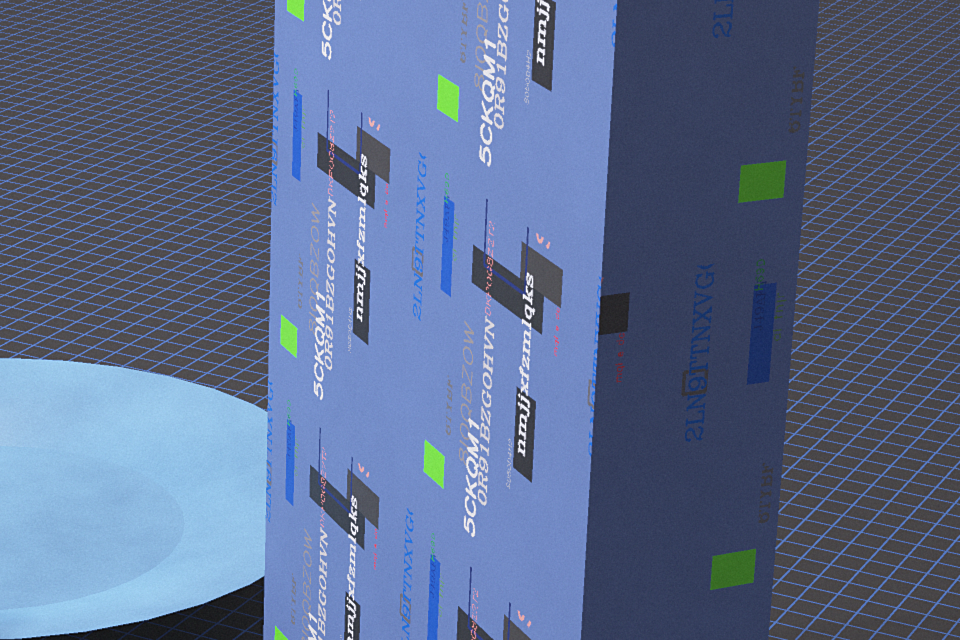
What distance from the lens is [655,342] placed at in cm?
74.4

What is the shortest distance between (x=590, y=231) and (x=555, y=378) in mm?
44

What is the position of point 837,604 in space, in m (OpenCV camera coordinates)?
(0.119, 0.095, 1.055)

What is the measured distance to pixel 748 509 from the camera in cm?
77.3

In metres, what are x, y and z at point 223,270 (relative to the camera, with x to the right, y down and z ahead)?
(-0.109, -0.021, 1.340)

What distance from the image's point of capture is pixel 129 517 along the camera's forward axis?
3.570 ft

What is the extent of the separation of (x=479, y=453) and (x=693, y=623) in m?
0.07

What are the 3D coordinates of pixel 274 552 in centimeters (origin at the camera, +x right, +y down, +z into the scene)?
(-6.2, 7.0, 94.7)

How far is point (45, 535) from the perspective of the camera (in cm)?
107.2

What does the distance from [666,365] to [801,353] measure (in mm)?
534

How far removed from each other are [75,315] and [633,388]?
57.3 cm

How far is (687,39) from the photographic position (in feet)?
2.36

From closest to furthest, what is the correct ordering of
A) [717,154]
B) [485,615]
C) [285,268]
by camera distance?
[717,154]
[485,615]
[285,268]

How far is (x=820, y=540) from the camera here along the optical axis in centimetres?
110.3

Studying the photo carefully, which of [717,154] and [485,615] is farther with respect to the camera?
[485,615]

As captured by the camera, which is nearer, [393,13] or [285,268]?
[393,13]

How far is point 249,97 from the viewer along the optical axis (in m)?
1.58

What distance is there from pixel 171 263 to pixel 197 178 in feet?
0.39

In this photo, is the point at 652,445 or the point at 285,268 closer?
the point at 652,445

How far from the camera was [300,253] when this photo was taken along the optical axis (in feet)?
2.95

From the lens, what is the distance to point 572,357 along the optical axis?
0.75 metres

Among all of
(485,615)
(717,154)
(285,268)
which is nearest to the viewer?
(717,154)

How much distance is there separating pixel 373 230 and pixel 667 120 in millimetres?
145
